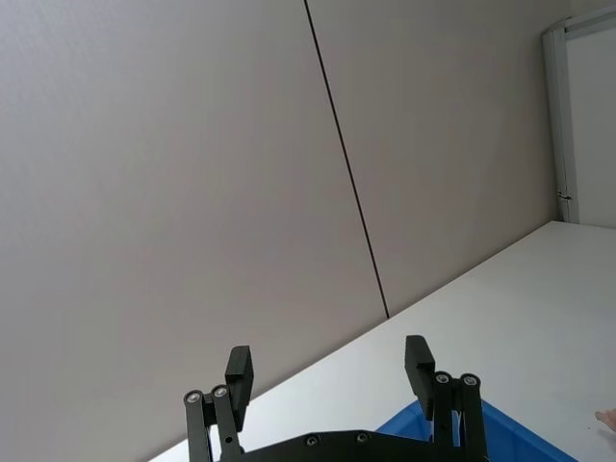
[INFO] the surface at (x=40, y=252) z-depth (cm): 38.6
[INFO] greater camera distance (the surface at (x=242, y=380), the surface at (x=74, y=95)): surface at (x=74, y=95)
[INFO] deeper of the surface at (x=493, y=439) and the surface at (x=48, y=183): surface at (x=48, y=183)
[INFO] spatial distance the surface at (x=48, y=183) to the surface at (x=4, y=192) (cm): 3.7
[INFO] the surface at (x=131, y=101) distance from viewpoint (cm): 40.6
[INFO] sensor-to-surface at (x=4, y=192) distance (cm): 36.5
